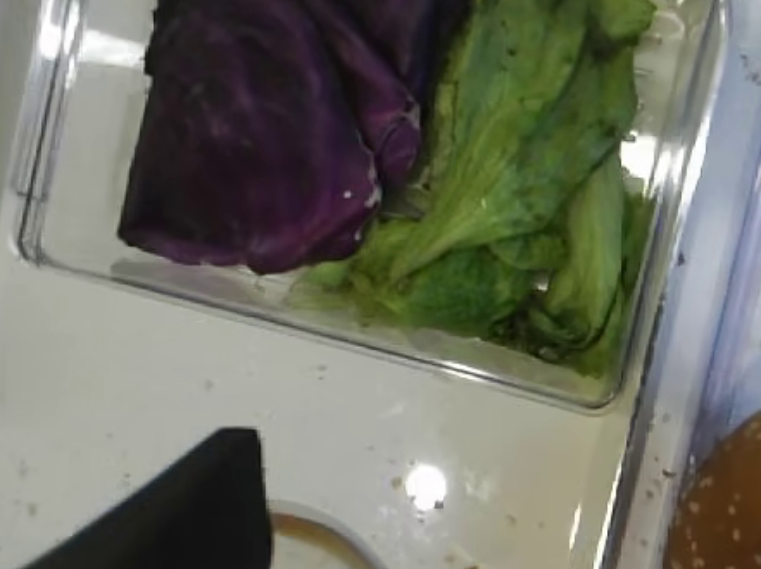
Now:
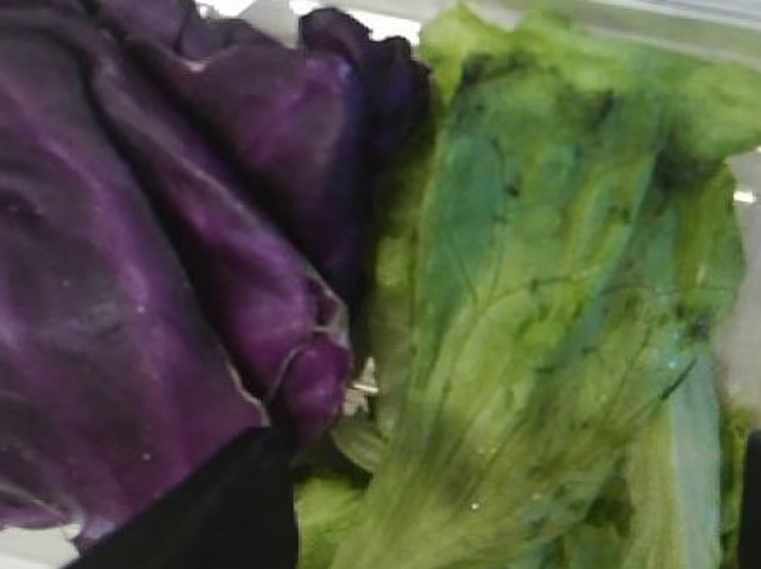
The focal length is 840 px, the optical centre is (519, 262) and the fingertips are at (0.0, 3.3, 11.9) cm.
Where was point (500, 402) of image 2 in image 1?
[499, 155]
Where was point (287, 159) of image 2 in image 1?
[394, 27]
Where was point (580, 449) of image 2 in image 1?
[542, 186]
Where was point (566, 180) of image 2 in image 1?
[540, 43]
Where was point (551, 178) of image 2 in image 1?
[532, 43]
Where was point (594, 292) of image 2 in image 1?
[552, 98]
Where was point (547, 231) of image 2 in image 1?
[529, 73]
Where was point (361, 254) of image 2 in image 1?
[428, 93]
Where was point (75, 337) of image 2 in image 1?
[280, 107]
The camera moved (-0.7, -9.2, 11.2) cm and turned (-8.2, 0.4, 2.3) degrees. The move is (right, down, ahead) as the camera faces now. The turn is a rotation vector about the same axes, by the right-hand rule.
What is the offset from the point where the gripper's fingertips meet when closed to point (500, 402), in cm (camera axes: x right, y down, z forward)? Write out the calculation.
Same point in image 1: (499, 155)
Lens distortion: small
Corrected for the turn = (499, 155) rotated by (8.2, -0.4, -2.3) degrees = (486, 31)
Shift in y = 31 - 402 = -371 px
Pixels from centre = 31 - 262 = -231 px
Depth = (focal length * move down - pixels from centre * move ahead) / shift = (840 * (-9.2) - (-231) * 11.2) / (-371) = (-7728 - (-2587.2)) / (-371) = -5140.8 / (-371) = 13.9 cm
Right of the camera = (x - centre x) * depth / focal length = (500 - 519) * 13.9 / 840 = -0.3 cm
Down from the camera = (y - centre y) * depth / focal length = (402 - 262) * 13.9 / 840 = 2.3 cm
From the fingertips = (right, down, depth) - fingertips = (-0.3, 2.3, 13.9) - (0.0, 3.3, 11.9) = (-0.3, -1.0, 2.0) cm
Between the fingers? no
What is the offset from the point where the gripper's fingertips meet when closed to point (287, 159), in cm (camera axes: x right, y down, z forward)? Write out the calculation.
Same point in image 1: (394, 27)
Lens distortion: small
Corrected for the turn = (394, 27) rotated by (8.2, -0.4, -2.3) degrees = (369, -104)
Shift in y = -104 - 159 = -263 px
Pixels from centre = -104 - 262 = -366 px
Depth = (focal length * move down - pixels from centre * move ahead) / shift = (840 * (-9.2) - (-366) * 11.2) / (-263) = (-7728 - (-4099.2)) / (-263) = -3628.8 / (-263) = 13.8 cm
Right of the camera = (x - centre x) * depth / focal length = (287 - 519) * 13.8 / 840 = -3.8 cm
Down from the camera = (y - centre y) * depth / focal length = (159 - 262) * 13.8 / 840 = -1.7 cm
From the fingertips = (right, down, depth) - fingertips = (-3.8, -1.7, 13.8) - (0.0, 3.3, 11.9) = (-3.8, -5.0, 1.9) cm
Between the fingers? no
